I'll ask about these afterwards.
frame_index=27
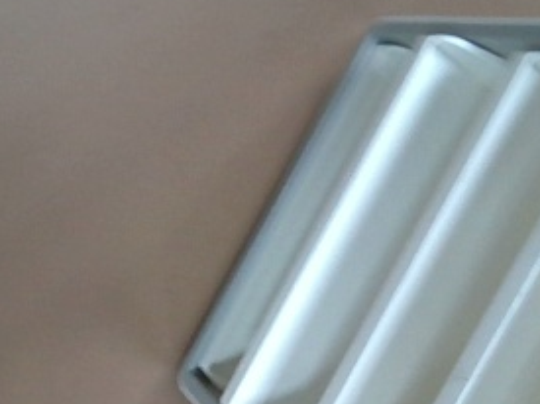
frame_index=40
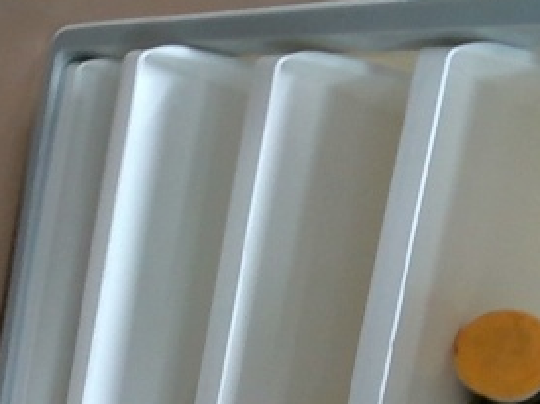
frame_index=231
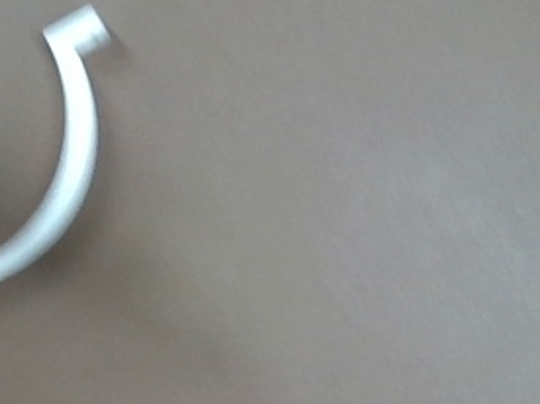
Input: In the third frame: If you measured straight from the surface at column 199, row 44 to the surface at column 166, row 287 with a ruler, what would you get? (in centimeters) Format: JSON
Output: {"value_cm": 11.9}
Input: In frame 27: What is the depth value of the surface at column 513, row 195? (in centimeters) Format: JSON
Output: {"value_cm": 41.3}
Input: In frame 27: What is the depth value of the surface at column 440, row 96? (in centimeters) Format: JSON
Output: {"value_cm": 46.6}
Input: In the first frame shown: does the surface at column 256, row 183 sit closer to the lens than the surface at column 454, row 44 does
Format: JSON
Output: {"value": false}
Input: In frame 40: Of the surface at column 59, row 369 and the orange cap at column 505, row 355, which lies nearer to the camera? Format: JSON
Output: {"value": "orange cap at column 505, row 355"}
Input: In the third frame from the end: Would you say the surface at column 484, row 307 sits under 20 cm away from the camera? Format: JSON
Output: {"value": false}
